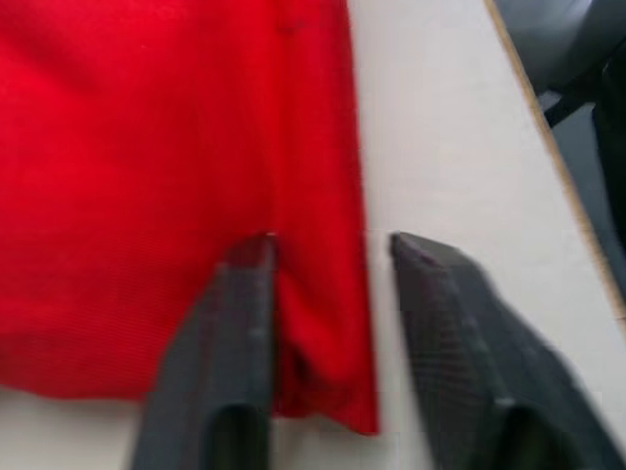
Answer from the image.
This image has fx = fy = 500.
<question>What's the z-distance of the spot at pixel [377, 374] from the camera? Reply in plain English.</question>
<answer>Roughly 3.7 inches from the viewpoint.</answer>
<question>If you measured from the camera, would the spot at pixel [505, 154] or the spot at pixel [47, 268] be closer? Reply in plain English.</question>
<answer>The spot at pixel [47, 268], by the look of it.</answer>
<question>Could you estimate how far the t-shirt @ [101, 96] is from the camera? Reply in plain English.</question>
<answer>Estimated at 4.0 inches.</answer>
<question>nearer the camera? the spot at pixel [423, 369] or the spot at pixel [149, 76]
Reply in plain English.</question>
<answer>Closer: the spot at pixel [423, 369]</answer>
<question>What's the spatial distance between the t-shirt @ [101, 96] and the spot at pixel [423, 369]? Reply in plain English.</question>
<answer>roughly 3.3 inches</answer>
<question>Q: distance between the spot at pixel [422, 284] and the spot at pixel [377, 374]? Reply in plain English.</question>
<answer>That's roughly 0.9 inches.</answer>
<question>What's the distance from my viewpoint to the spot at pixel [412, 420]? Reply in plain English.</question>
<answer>Somewhere near 3.8 inches.</answer>
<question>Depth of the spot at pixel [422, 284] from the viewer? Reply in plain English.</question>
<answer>3.2 inches or so.</answer>
